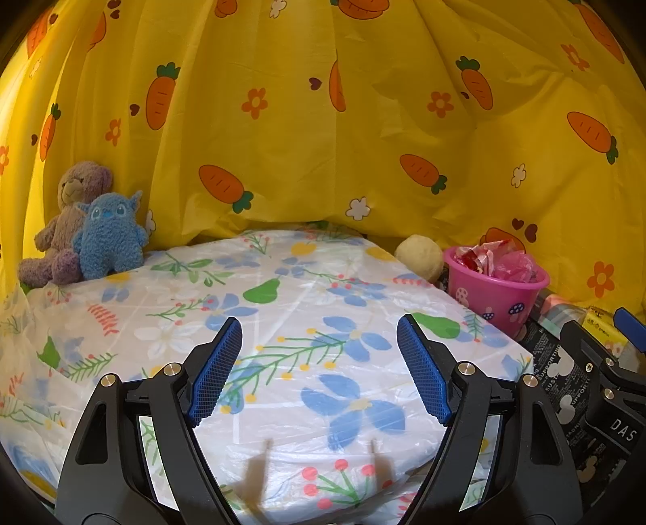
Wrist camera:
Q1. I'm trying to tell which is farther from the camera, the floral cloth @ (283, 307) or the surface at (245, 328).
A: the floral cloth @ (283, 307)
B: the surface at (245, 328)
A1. A

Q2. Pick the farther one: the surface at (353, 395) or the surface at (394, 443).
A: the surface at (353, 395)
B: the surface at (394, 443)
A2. A

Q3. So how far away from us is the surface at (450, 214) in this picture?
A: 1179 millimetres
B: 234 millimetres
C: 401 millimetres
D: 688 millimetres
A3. D

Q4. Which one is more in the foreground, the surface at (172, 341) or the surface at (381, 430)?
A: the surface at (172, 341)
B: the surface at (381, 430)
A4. B

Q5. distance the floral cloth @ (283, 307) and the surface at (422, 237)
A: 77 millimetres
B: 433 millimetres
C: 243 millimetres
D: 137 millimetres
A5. B

